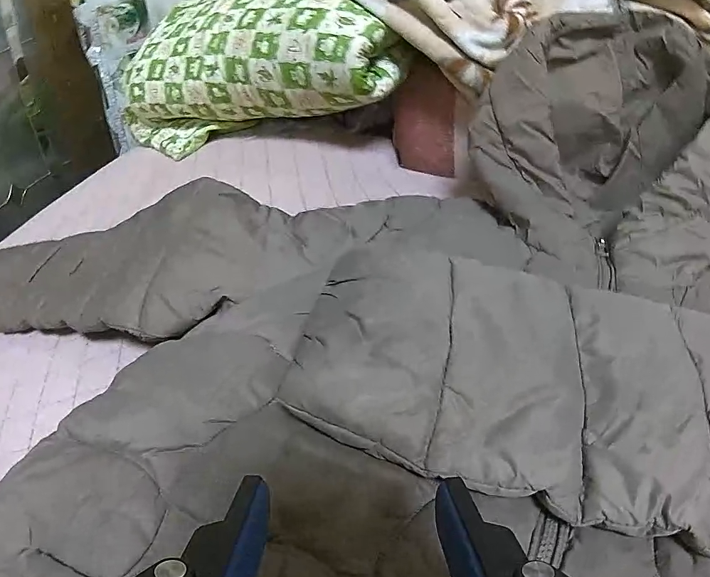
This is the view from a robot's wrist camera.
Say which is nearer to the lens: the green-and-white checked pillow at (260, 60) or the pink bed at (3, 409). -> pink bed
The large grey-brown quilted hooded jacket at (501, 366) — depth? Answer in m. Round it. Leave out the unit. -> 0.19
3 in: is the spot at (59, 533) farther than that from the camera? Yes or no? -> yes
